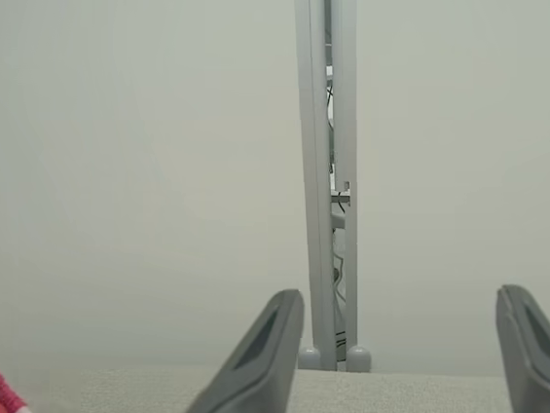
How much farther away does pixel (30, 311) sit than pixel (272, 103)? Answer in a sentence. It's 7.2 inches farther away.
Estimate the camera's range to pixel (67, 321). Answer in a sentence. It's 32.6 inches away.
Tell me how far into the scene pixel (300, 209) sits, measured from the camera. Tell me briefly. About 26.9 inches.
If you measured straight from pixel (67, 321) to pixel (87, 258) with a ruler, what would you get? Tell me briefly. Approximately 4.6 inches.
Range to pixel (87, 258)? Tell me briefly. Around 31.1 inches.
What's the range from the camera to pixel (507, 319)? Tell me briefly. Maybe 3.3 inches.
